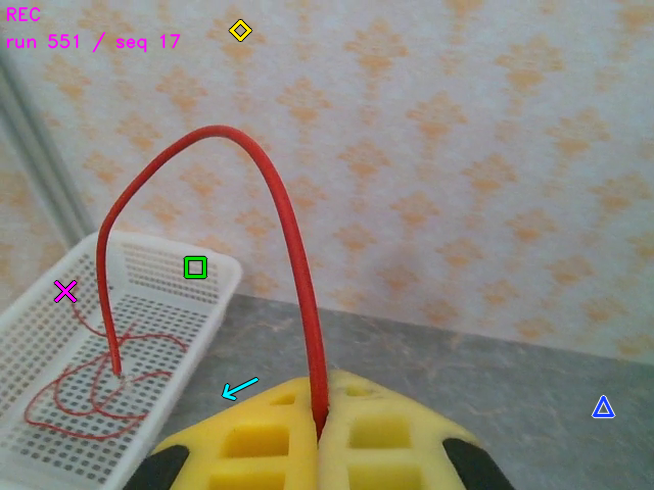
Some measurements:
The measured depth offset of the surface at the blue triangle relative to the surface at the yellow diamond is 15.5 centimetres.
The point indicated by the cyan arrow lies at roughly 55.1 centimetres from the camera.
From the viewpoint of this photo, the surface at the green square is 61.5 centimetres away.
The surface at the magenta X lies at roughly 58.3 centimetres from the camera.
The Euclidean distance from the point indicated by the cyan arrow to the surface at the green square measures 19.3 centimetres.
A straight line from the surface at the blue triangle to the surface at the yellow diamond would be 66.4 centimetres long.
